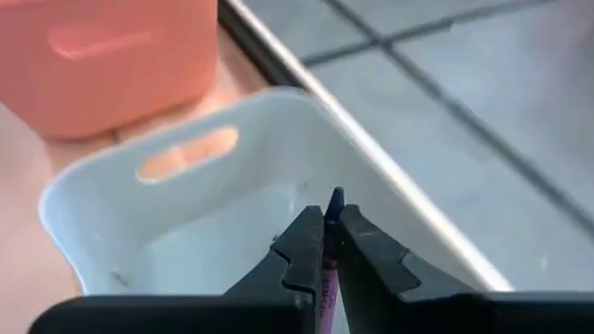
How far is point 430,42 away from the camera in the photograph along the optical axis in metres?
1.893

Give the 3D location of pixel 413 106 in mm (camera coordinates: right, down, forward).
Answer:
(525, -272, 1557)

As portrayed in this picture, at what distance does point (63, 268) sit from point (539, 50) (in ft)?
7.685

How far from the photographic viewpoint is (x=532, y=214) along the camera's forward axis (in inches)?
48.13

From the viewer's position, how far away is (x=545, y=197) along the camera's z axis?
4.170 feet

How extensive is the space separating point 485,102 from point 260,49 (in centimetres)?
157.0

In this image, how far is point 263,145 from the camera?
0.694 feet

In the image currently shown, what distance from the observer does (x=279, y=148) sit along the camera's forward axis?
216 millimetres

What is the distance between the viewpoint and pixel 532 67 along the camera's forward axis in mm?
1782

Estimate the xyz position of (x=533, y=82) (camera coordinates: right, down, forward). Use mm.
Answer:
(1176, -418, 1699)

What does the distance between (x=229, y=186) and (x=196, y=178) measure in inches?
1.05

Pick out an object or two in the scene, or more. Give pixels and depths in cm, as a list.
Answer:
- white bin (176, 211): 21.1 cm
- purple crayon (334, 202): 10.5 cm

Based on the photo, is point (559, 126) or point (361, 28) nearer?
point (559, 126)

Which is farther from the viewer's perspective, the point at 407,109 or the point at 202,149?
the point at 407,109

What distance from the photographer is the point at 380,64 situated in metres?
1.744

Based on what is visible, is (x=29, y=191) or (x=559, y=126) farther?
(x=559, y=126)

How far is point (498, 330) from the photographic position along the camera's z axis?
1.39 inches
